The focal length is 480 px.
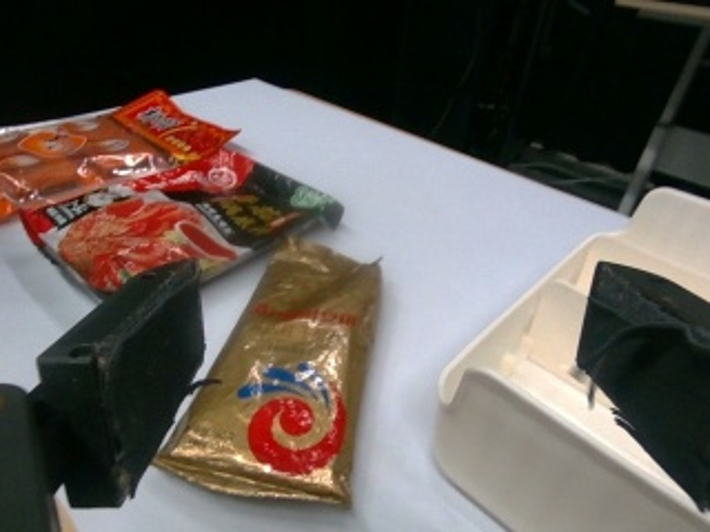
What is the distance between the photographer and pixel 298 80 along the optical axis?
1.752m

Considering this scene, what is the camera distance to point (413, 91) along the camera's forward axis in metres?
1.661

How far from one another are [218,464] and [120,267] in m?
0.148

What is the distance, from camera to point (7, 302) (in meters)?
0.316

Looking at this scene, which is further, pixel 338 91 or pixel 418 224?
pixel 338 91

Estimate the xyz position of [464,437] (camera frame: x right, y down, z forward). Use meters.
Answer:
(0.047, 0.073, 0.206)

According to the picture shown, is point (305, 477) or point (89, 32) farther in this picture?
point (89, 32)

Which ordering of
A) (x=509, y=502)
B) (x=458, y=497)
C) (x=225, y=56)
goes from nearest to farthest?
(x=509, y=502) < (x=458, y=497) < (x=225, y=56)

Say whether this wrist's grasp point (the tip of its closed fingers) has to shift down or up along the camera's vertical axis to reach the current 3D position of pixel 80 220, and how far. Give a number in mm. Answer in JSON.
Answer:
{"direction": "up", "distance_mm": 39}

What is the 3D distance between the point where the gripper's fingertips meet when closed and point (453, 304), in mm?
250

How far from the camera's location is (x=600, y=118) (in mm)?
2092

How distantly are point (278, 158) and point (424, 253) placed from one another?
0.727 ft

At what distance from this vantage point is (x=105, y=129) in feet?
1.682

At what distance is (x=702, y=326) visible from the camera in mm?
67

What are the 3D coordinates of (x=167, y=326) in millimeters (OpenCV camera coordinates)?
(-31, 10, 79)

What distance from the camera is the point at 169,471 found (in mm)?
220

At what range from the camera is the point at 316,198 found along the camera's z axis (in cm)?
40.3

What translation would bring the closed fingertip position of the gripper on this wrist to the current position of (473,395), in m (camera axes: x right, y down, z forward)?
(0.040, 0.044, 0.076)

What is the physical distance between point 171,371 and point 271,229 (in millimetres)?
300

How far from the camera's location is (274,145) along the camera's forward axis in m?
0.562

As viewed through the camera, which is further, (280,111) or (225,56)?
(225,56)

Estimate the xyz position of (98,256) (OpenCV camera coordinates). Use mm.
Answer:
(-166, -7, 307)

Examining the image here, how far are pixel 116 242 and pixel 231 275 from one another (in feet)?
0.270

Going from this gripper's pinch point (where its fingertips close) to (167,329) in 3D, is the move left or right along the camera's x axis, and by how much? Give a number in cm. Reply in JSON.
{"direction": "left", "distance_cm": 3.7}

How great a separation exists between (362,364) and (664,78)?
7.008 feet

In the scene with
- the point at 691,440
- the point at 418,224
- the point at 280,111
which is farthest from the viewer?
the point at 280,111

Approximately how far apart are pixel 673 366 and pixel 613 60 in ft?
7.542
